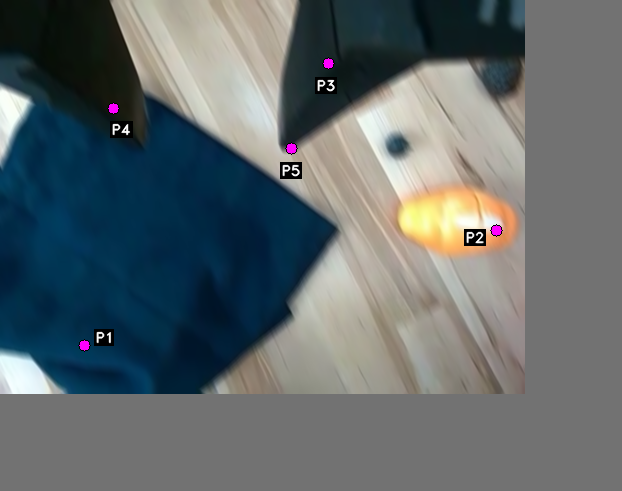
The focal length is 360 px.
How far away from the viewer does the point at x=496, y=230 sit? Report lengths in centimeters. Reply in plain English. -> I'd say 22.1 cm.
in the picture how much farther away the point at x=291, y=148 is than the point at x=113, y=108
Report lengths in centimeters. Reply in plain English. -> The gap is 2.6 cm.
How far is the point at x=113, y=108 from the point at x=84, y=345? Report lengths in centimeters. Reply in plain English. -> ~19.4 cm
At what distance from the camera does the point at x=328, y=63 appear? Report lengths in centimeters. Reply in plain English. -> 6.3 cm, roughly.
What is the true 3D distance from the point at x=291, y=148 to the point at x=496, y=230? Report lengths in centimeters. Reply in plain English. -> Roughly 17.8 cm in a straight line.
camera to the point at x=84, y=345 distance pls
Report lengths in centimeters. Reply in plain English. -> That's 21.7 cm.
